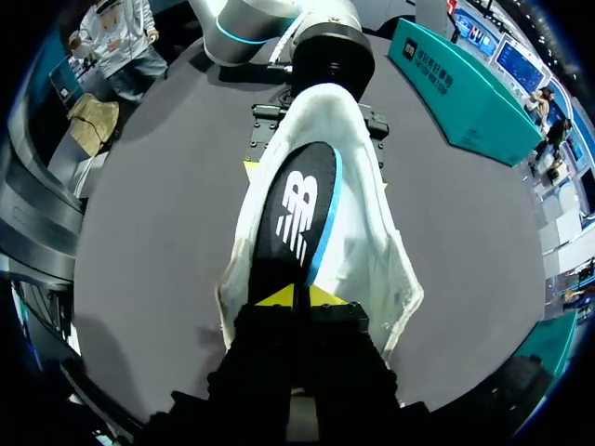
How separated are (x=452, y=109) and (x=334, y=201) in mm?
319

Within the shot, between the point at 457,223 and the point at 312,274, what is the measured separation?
221 millimetres

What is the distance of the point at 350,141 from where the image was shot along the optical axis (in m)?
0.115

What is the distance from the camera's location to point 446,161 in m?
0.241

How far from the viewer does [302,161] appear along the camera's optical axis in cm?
12.3

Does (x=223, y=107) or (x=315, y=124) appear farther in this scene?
(x=223, y=107)

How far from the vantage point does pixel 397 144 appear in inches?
9.49

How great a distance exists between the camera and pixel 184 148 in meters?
0.218

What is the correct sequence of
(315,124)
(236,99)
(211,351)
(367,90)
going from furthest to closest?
(367,90) → (236,99) → (211,351) → (315,124)

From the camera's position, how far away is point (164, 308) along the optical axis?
0.476 ft

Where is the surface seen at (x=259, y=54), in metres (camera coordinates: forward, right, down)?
(0.336, -0.097, -0.369)

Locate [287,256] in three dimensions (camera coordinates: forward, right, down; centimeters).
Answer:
(11.3, -0.8, 2.5)

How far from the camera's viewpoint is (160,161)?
0.209 metres

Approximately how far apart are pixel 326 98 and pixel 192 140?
20.8 centimetres

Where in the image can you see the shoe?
(376, 255)

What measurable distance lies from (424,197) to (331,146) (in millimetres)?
163

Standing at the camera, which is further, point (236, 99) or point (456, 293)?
point (236, 99)

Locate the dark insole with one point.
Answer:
[297, 218]

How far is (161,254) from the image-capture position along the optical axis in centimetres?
16.6
